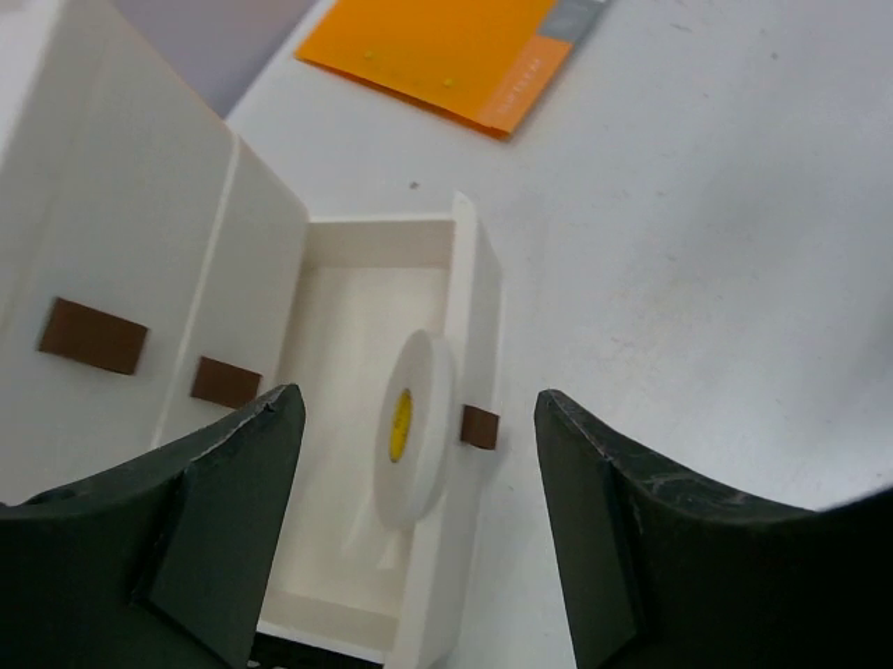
Input: At what distance from the camera does the white tape roll at (415, 425) appear?
1) 16 in
2) 11 in
3) 34 in
4) 24 in
Output: 2
